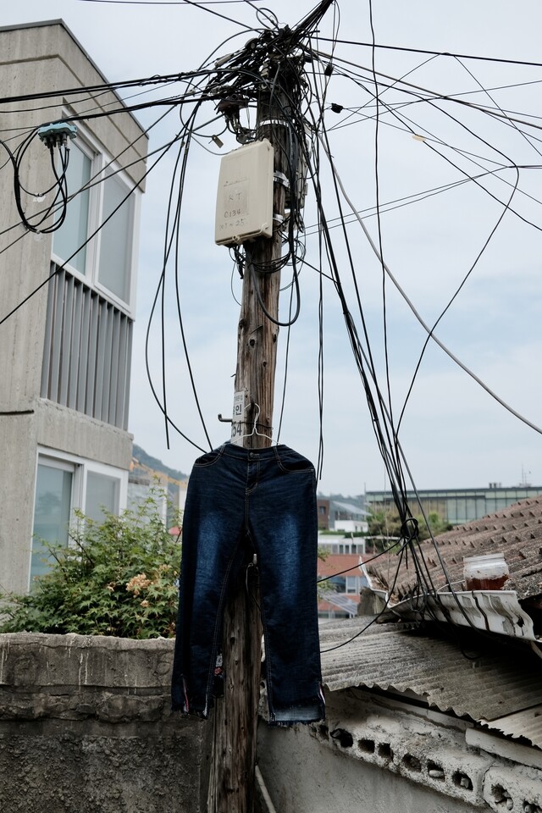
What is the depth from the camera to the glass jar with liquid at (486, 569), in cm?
421.1
